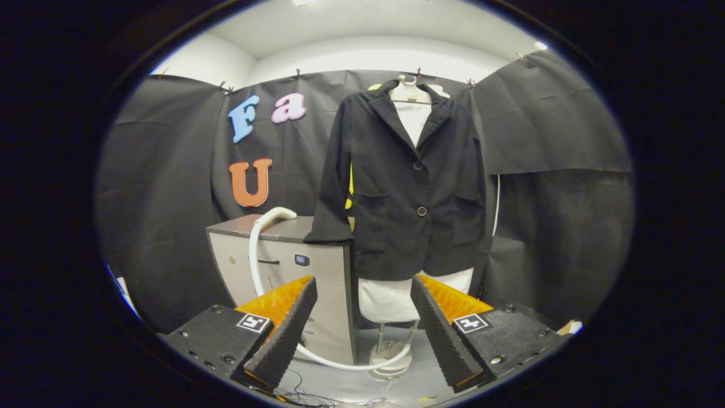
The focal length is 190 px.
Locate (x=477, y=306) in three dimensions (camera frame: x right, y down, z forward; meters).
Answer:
(0.067, 0.067, 0.084)

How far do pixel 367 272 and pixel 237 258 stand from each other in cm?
44.5

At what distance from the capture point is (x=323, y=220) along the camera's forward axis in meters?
0.52

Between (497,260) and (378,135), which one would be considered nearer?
(378,135)

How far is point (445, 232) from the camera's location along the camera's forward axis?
1.525 ft

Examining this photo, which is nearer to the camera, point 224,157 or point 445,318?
point 445,318

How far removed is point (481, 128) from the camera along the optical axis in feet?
3.02

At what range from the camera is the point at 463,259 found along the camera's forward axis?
1.551ft

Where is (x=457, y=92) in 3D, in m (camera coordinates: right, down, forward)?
(0.617, -0.935, 0.903)

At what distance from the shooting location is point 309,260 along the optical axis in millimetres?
505

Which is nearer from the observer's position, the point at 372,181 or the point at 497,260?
the point at 372,181

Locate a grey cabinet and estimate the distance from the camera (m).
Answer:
(294,272), 0.512 m

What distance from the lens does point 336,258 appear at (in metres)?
0.50

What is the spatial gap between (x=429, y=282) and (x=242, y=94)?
1704mm

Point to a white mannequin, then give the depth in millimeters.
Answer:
[391, 297], 488 millimeters

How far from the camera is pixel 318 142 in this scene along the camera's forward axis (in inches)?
36.66

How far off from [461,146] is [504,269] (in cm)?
91.8

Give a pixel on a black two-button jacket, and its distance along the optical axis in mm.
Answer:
(405, 181), 462 mm

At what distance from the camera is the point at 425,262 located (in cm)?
47.3

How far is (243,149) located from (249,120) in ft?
0.81
